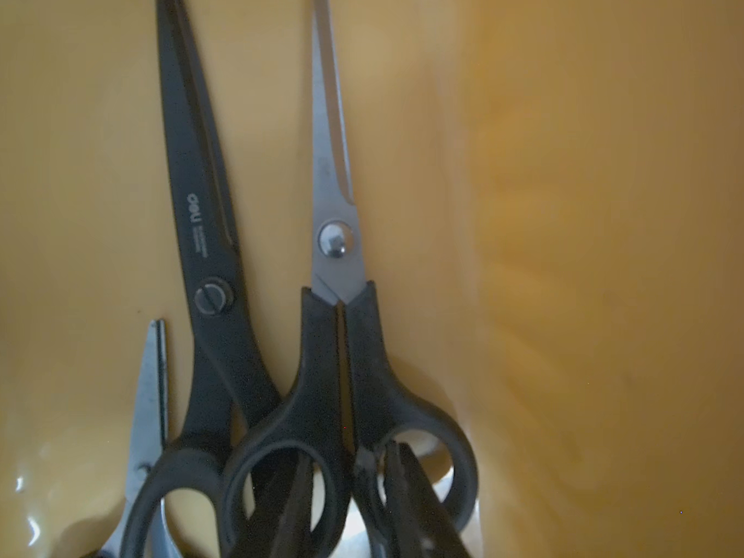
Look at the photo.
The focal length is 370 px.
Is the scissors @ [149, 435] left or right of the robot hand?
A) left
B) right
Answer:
A
